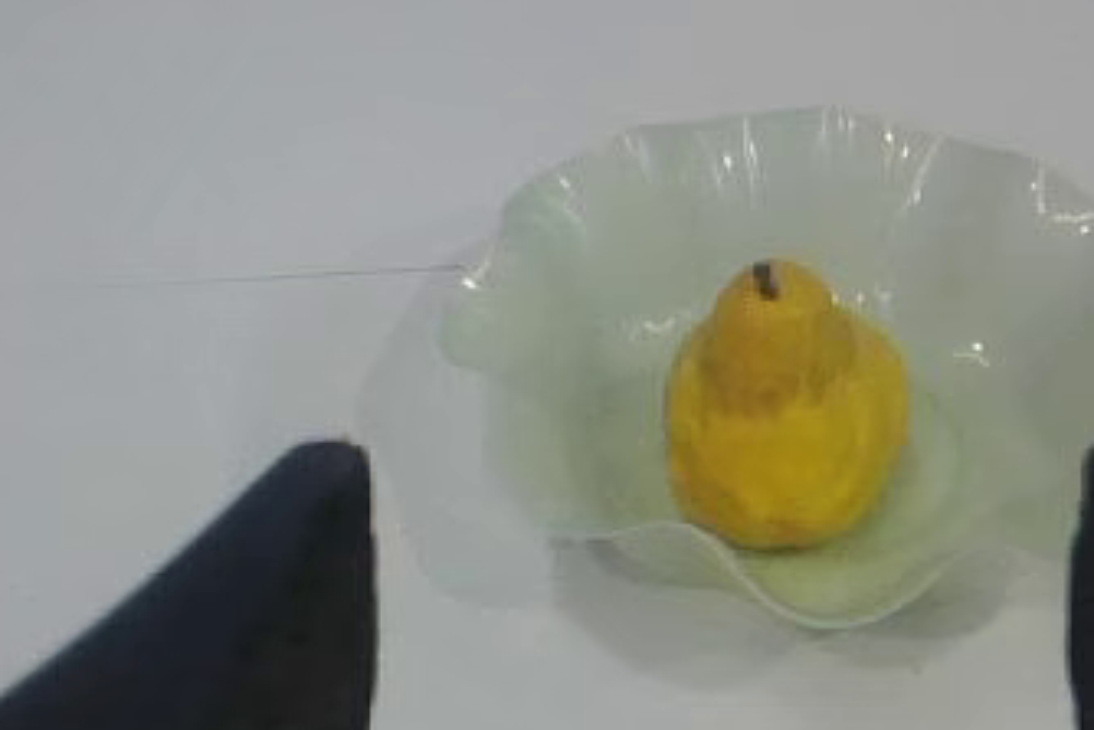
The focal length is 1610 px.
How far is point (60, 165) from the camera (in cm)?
60.4
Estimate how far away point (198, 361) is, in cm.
51.5
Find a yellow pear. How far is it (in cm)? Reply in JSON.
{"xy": [791, 394], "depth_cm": 42.0}
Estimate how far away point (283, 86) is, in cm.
65.9
